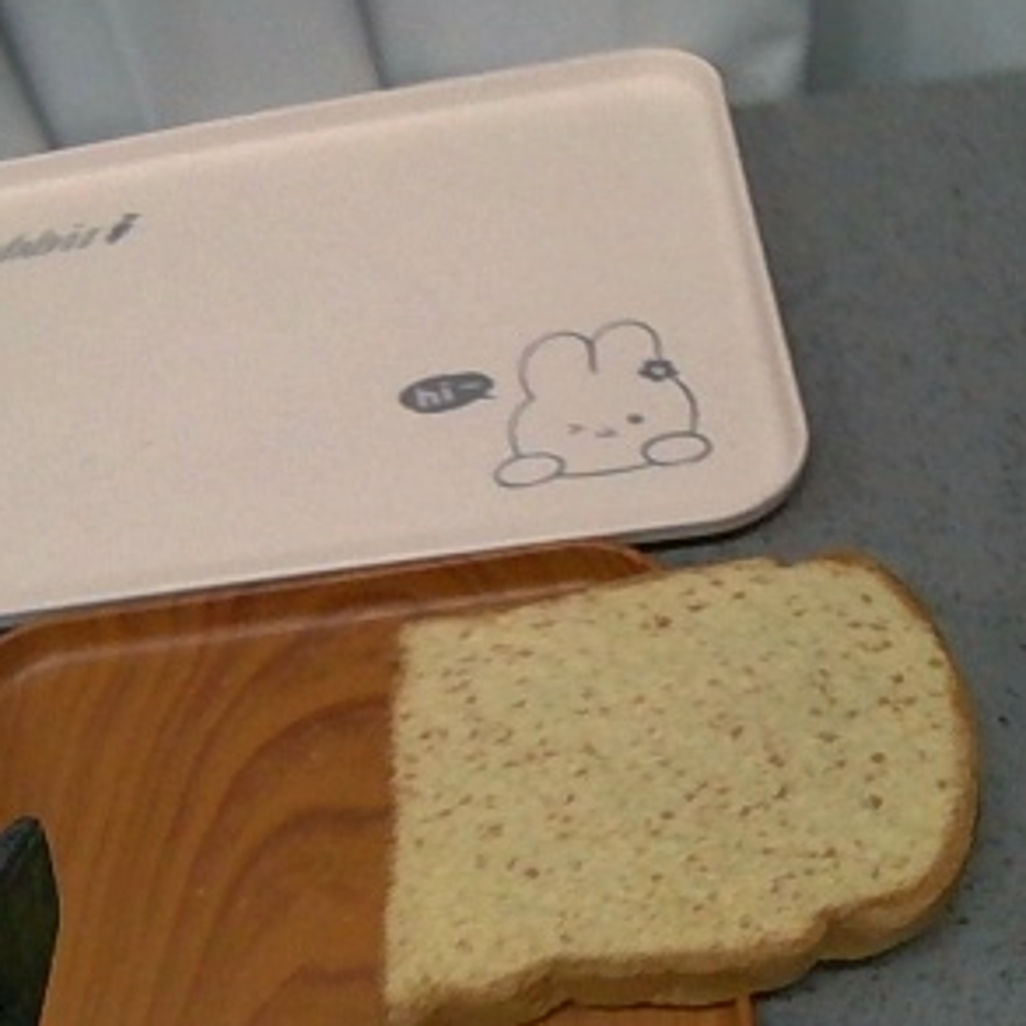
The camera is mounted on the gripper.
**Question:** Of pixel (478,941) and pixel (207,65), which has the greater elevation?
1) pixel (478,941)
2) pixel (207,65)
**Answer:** 2)

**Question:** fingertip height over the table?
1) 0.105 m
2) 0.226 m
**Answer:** 2)

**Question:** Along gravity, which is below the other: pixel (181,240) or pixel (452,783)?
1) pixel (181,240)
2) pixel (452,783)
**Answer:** 1)

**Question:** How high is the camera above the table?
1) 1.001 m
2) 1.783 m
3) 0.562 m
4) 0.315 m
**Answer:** 4)

